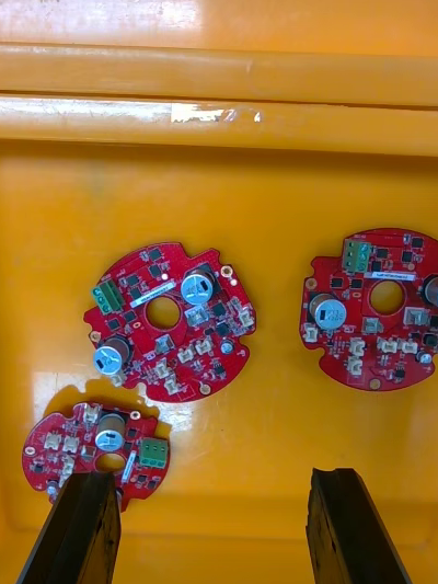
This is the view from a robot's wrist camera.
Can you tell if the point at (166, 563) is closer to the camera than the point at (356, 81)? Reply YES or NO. NO
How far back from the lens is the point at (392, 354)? 237mm
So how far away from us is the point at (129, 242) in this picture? 231mm
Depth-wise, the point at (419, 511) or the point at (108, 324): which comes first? The point at (108, 324)
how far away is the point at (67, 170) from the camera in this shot 218mm
